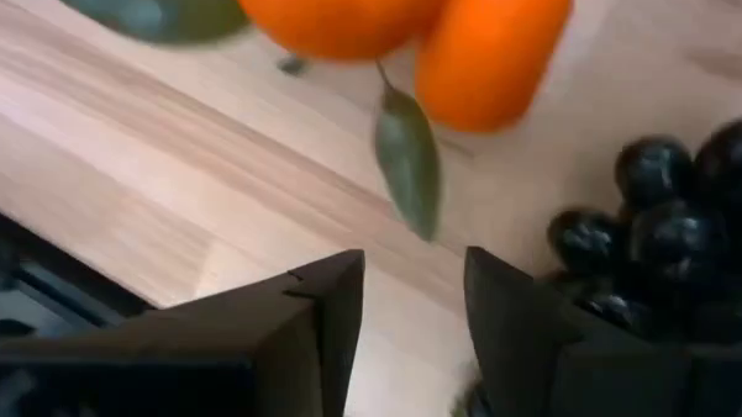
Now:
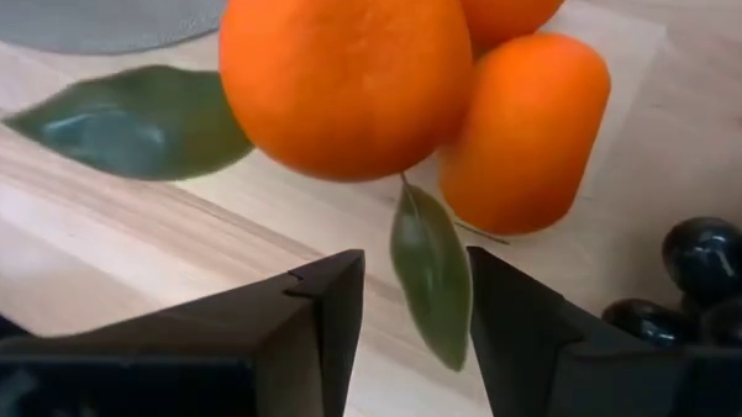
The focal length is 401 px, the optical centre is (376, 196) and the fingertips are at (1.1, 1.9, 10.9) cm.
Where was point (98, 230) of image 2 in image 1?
[89, 123]
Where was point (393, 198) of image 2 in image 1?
[372, 103]
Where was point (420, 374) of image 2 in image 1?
[408, 285]
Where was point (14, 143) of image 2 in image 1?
[8, 31]
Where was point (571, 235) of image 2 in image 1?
[532, 144]
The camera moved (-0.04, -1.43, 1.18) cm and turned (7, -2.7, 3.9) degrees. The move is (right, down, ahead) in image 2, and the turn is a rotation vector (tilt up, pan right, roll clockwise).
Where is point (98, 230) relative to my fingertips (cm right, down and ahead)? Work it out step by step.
Same point in image 1: (89, 123)
Lens distortion: small
Corrected for the turn = (89, 123) rotated by (-7, 2.7, -3.9) degrees = (117, 192)
Parallax in y = 192 - 230 = -38 px
Pixels from centre = 192 - 196 = -4 px
Depth = (focal length * move down - pixels from centre * move ahead) / parallax = (401 * (-1.43) - (-4) * 1.18) / (-38) = (-573.43 - (-4.72)) / (-38) = -568.71 / (-38) = 15.0 cm
Right of the camera: about -10.6 cm
Down from the camera: about 1.3 cm
From the fingertips = (right, down, depth) - fingertips = (-10.6, 1.3, 15.0) - (1.1, 1.9, 10.9) = (-11.7, -0.6, 4.1) cm
Is that point where the fingertips would close? no
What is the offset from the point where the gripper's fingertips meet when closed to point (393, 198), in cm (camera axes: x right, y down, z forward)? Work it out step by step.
Same point in image 1: (372, 103)
Lens distortion: small
Corrected for the turn = (372, 103) rotated by (-7, 2.7, -3.9) degrees = (386, 153)
Parallax in y = 153 - 198 = -45 px
Pixels from centre = 153 - 196 = -43 px
Depth = (focal length * move down - pixels from centre * move ahead) / parallax = (401 * (-1.43) - (-43) * 1.18) / (-45) = (-573.43 - (-50.74)) / (-45) = -522.69 / (-45) = 11.6 cm
Right of the camera = (x - centre x) * depth / focal length = (393 - 376) * 11.6 / 401 = 0.5 cm
Down from the camera = (y - centre y) * depth / focal length = (198 - 196) * 11.6 / 401 = 0.1 cm
From the fingertips = (right, down, depth) - fingertips = (0.5, 0.1, 11.6) - (1.1, 1.9, 10.9) = (-0.6, -1.8, 0.7) cm
Is that point where the fingertips would close? maybe
